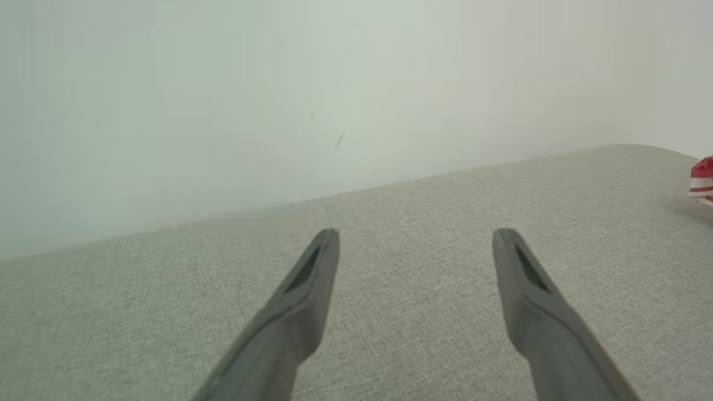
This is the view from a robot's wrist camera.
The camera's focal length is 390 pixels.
Measured from the camera, the spot at (423, 287) is 0.202 meters away.
The vector from the spot at (423, 287) to the spot at (21, 301) has a length of 0.198 meters.
Taking depth into account, the spot at (425, 160) and the spot at (566, 399) are 0.463 meters apart.
The spot at (697, 26) appears at a camera distance of 0.546 meters.
Going straight from the spot at (162, 169) to the spot at (356, 311) covers 0.307 meters.
